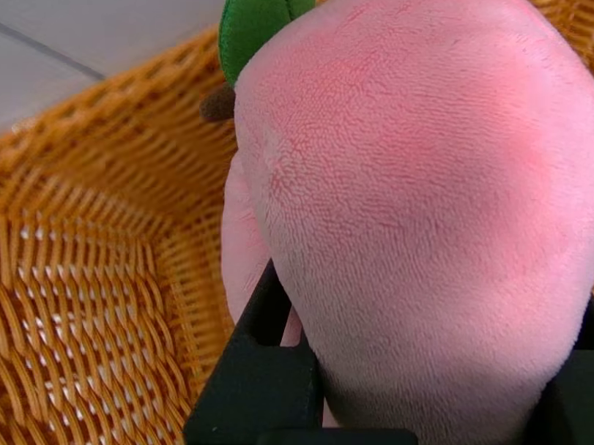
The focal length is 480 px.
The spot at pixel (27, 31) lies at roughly 0.156 m from the camera.
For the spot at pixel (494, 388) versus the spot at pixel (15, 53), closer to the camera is the spot at pixel (494, 388).
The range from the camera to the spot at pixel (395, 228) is 0.062 m.
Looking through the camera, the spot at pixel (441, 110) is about 0.060 m away.
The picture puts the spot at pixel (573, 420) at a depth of 0.059 m.
